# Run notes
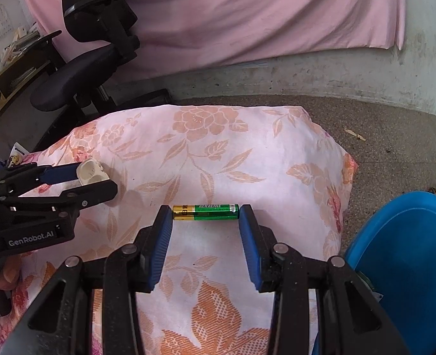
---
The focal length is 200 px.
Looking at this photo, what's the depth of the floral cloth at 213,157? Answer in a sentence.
I'd say 161 millimeters.
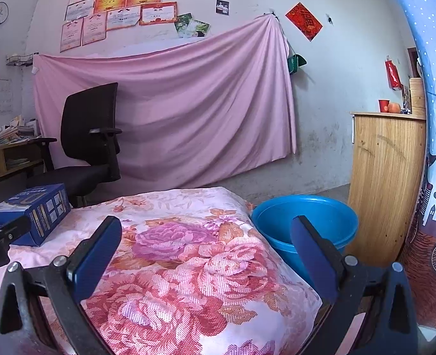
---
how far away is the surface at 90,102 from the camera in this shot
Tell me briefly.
Around 933 millimeters.
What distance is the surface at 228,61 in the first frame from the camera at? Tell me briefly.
Looks like 785 millimeters.
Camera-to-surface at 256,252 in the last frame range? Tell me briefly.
255 millimeters from the camera.
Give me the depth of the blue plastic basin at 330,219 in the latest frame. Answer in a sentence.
It's roughly 471 millimeters from the lens.
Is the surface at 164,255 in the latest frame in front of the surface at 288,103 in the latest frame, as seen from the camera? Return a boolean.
true
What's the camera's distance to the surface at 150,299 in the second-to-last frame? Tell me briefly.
Close to 98 millimeters.
